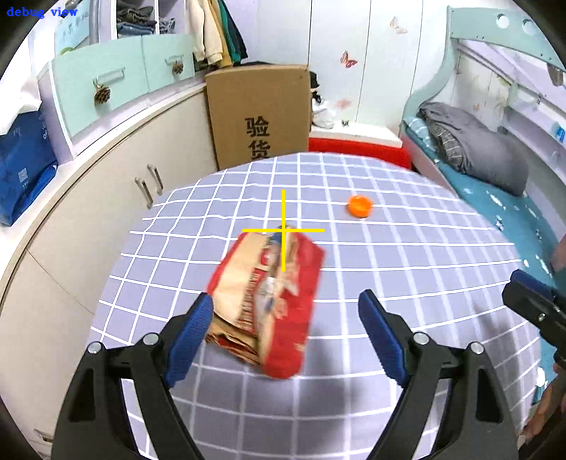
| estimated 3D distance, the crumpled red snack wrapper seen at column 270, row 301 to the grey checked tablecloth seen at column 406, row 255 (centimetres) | 16.4 |
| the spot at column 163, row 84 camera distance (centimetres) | 58.7 |
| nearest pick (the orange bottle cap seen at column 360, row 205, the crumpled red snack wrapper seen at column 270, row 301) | crumpled red snack wrapper |
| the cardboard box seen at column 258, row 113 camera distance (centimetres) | 82.8 |
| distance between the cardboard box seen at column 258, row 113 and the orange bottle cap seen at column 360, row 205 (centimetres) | 78.6 |
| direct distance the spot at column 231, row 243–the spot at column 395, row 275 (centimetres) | 17.5 |
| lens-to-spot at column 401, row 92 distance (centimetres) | 119.8 |
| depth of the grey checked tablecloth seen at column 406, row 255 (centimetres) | 21.5 |
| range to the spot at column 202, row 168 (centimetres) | 89.3 |
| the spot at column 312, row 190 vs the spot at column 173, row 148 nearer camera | spot at column 312, row 190 |
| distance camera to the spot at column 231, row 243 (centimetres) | 22.7 |
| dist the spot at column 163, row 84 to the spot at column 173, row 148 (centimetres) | 29.6 |
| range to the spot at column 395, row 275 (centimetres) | 19.8 |
